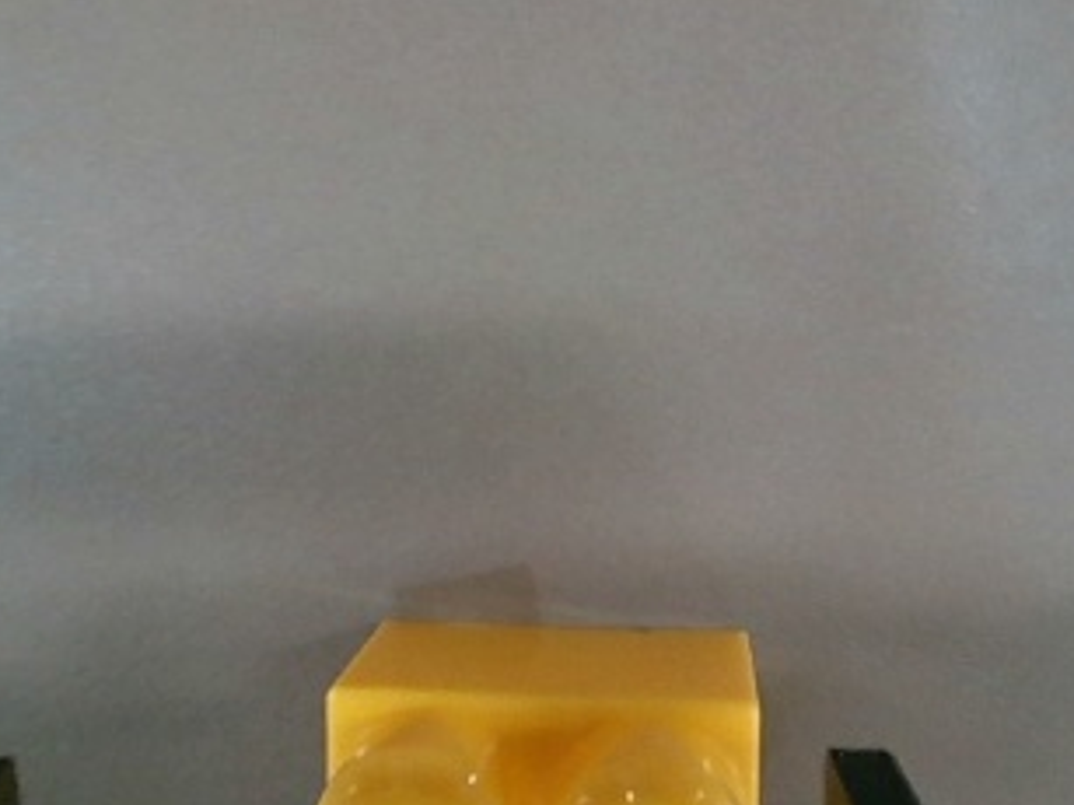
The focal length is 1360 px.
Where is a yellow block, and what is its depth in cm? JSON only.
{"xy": [568, 768], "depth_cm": 18.8}
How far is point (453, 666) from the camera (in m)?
0.207
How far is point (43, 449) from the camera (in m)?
0.235
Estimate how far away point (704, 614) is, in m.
0.225
